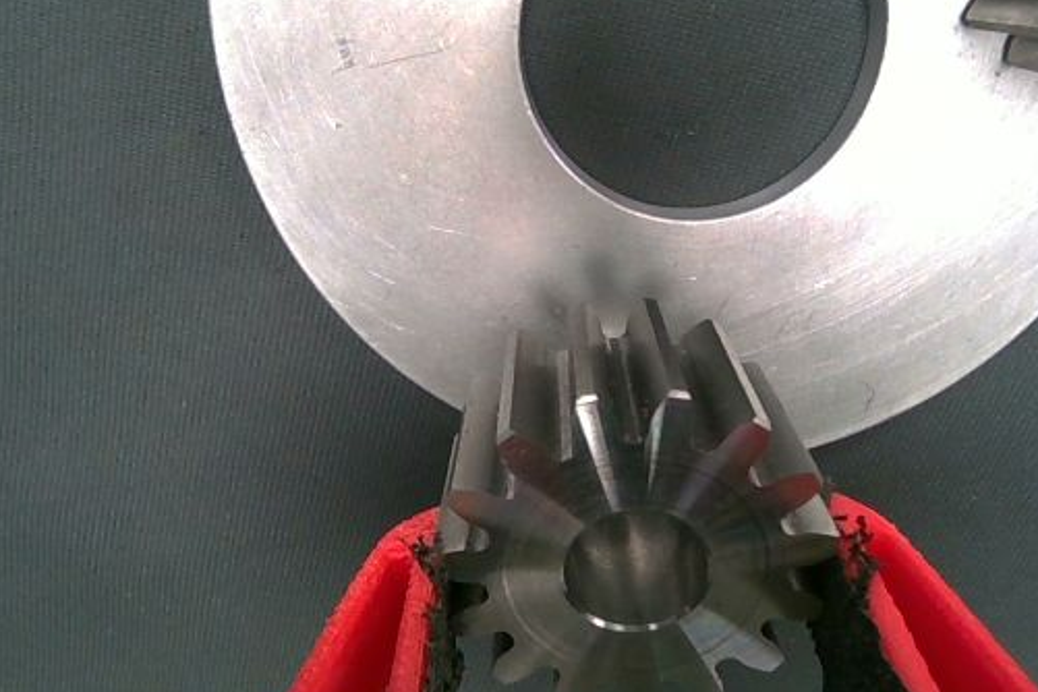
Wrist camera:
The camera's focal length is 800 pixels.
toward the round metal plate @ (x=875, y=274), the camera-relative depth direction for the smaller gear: farther
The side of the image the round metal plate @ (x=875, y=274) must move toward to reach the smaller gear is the left.
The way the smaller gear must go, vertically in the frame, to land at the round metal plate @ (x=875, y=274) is up.
